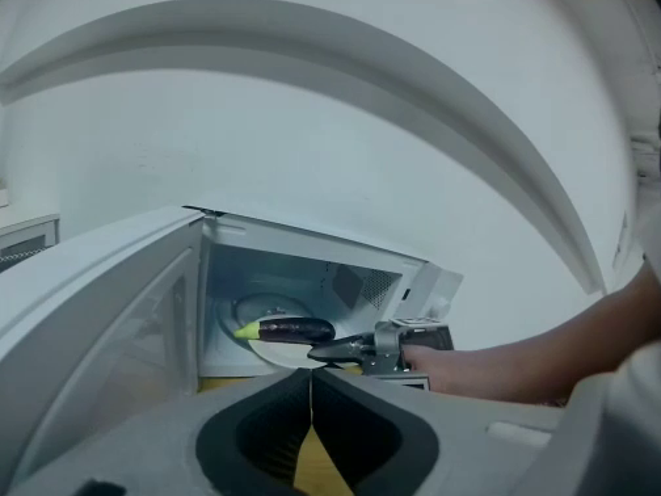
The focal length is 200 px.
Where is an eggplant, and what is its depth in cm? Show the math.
Location: (293, 330)
Endpoints: (235, 331), (335, 331)
Size in pixels = 335 - 235 = 100 px
True size ≈ 16.5 cm
Distance = focal length · true size / size in pixels = 200 · 16.5 / 100 = 33.0 cm
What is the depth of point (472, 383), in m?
0.15
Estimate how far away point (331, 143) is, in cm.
49.6
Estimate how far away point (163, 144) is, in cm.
45.3
